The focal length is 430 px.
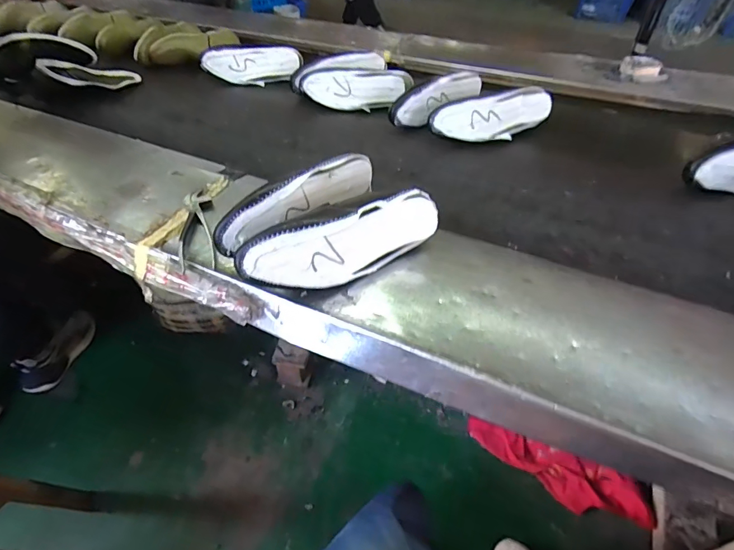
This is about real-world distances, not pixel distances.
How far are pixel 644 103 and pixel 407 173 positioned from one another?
0.63 metres

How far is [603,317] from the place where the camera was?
0.53 meters

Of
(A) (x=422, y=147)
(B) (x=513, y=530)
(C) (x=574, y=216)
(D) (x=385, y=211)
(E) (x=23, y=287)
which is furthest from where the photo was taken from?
(E) (x=23, y=287)

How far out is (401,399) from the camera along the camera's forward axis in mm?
1205

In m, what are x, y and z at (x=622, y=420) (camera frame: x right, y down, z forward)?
(0.251, 0.144, 0.441)

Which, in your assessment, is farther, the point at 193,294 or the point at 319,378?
the point at 319,378

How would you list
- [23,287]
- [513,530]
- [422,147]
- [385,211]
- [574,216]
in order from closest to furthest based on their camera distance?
[385,211] → [574,216] → [422,147] → [513,530] → [23,287]

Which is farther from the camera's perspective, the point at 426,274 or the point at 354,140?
the point at 354,140

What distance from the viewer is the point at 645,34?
126.5cm

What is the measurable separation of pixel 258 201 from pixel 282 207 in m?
0.04

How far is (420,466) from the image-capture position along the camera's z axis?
1106mm

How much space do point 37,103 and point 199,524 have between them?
1.07m

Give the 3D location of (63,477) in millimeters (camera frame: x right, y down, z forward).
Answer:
(-721, 479, 990)

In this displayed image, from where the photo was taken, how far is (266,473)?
1.06 metres

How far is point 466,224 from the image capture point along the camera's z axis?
714 millimetres

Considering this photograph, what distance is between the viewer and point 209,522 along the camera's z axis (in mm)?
985

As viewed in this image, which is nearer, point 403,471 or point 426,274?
point 426,274

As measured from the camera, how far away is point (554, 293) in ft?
1.84

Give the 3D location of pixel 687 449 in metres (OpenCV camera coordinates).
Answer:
(0.297, 0.162, 0.419)

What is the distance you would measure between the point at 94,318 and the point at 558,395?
1367 mm

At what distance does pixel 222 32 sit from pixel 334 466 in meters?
1.29

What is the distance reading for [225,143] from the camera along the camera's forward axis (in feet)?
2.96

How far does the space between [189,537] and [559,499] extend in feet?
2.81
